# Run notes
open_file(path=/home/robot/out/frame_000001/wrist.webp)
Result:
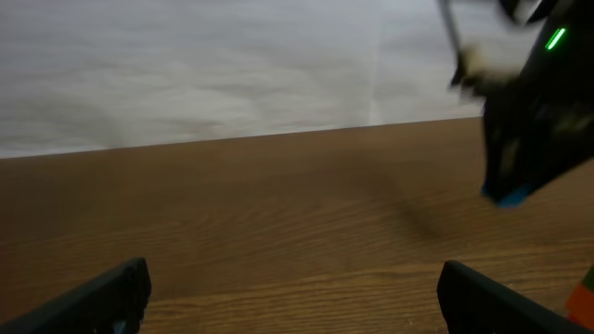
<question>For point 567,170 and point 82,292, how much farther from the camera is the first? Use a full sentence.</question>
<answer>The depth offset of point 567,170 relative to point 82,292 is 142mm.</answer>
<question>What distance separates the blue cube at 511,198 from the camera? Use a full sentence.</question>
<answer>The blue cube at 511,198 lies at roughly 266mm from the camera.</answer>
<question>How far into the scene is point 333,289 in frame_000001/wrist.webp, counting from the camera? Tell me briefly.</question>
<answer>Point 333,289 in frame_000001/wrist.webp is at a depth of 297mm.</answer>
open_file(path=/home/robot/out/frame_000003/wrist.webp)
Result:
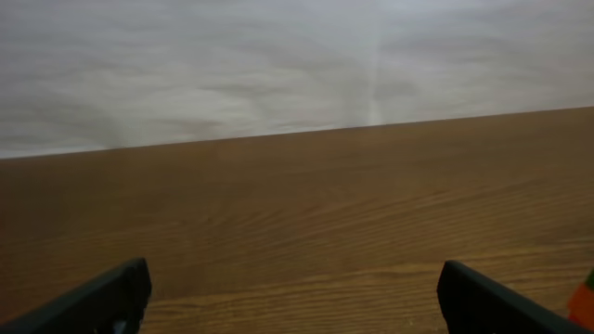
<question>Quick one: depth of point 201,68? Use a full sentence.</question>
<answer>Seen from the camera, point 201,68 lies at a depth of 559mm.</answer>
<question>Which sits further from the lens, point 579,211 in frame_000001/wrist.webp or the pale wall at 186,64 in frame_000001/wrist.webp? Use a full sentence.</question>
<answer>Measured from the camera, the farther of the pale wall at 186,64 in frame_000001/wrist.webp and point 579,211 in frame_000001/wrist.webp is the pale wall at 186,64 in frame_000001/wrist.webp.</answer>
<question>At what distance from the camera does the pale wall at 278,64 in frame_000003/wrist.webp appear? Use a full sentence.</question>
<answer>By my estimate, the pale wall at 278,64 in frame_000003/wrist.webp is 576mm from the camera.</answer>
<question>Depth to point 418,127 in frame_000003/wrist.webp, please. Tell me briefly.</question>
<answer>Point 418,127 in frame_000003/wrist.webp sits 640mm from the camera.</answer>
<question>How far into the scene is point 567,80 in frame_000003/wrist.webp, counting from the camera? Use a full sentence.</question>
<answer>The distance between the lens and point 567,80 in frame_000003/wrist.webp is 669mm.</answer>
